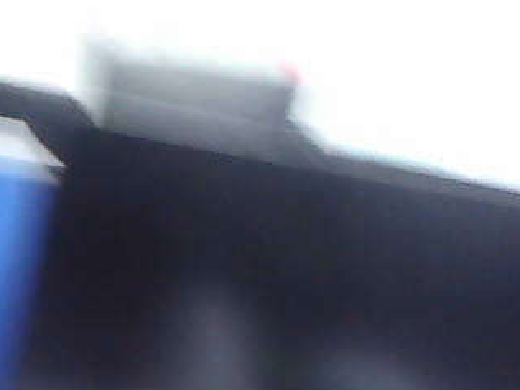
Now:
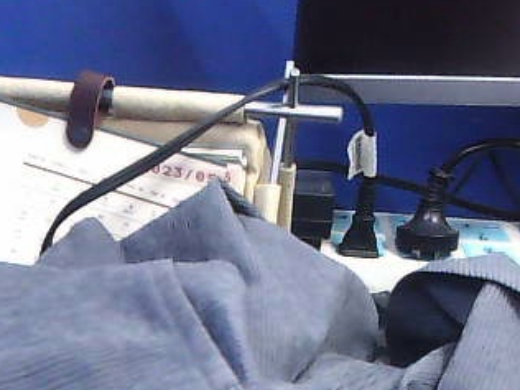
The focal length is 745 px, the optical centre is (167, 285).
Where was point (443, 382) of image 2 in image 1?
out of view
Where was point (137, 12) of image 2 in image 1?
out of view
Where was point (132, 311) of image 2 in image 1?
out of view
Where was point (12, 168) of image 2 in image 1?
out of view
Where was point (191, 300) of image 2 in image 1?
out of view
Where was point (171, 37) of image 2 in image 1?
out of view
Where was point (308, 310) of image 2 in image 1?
out of view
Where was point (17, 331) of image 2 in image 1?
out of view
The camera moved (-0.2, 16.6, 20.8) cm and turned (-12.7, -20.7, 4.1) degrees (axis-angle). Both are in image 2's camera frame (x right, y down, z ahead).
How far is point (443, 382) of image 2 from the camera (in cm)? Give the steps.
Same point in image 1: out of view, so can't triangulate
Depth by eye ~ 21.7 cm
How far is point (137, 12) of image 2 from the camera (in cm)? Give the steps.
Same point in image 1: out of view, so can't triangulate
Depth by eye ~ 55.2 cm
